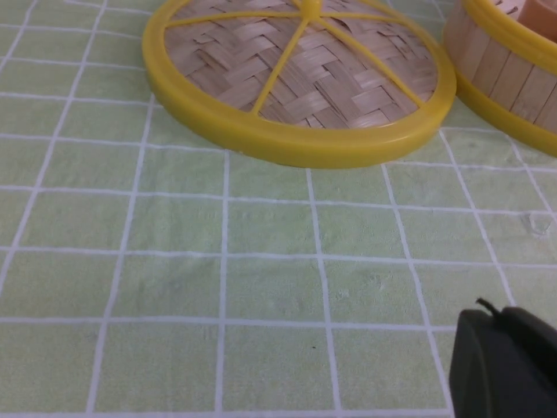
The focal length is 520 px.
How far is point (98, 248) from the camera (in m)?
0.26
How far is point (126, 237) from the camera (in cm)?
26.5
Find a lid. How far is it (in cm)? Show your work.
Location: (310, 82)
Endpoints: (151, 83), (454, 83)
Size in pixels = 454 - 151 = 303 px
Physical size ≈ 21.4 cm
Distance = focal length * physical size / size in pixels = 520 * 21.4 / 303 = 36.7 cm
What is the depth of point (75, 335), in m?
0.23
